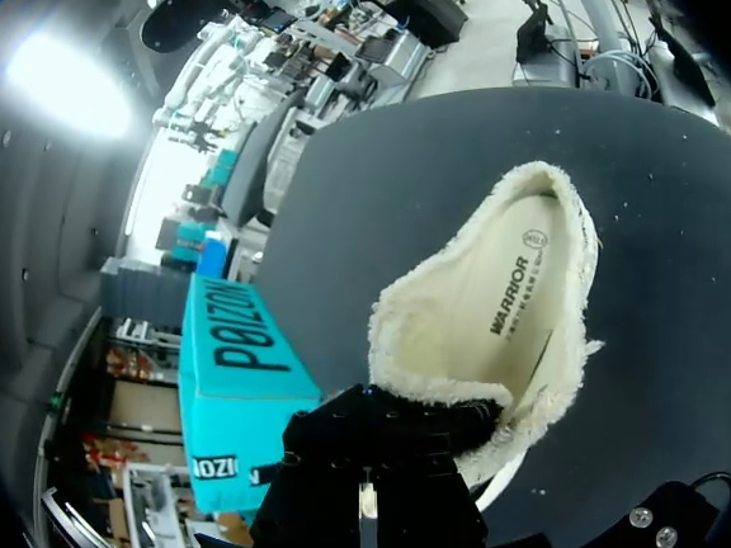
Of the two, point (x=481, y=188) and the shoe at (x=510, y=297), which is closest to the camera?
shoe at (x=510, y=297)

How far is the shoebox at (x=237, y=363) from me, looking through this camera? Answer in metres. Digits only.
0.291

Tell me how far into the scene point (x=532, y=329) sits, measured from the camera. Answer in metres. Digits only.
0.128

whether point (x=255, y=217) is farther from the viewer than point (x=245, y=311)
yes

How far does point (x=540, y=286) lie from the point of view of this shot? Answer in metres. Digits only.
0.132

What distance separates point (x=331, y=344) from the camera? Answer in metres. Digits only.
0.319

